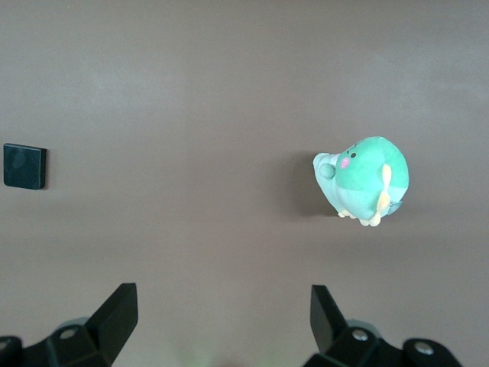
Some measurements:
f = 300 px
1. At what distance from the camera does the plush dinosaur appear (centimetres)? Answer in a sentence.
The plush dinosaur has a depth from the camera of 42.0 cm.
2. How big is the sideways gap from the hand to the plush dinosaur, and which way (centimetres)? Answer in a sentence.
Relative to the jaws, the side-to-side position of the plush dinosaur is 18.1 cm right.
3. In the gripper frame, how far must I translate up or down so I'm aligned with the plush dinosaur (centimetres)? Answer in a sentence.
Viewed through the wrist-mounted camera, the plush dinosaur is displaced vertically from the gripper's boresight by 3.6 cm up.
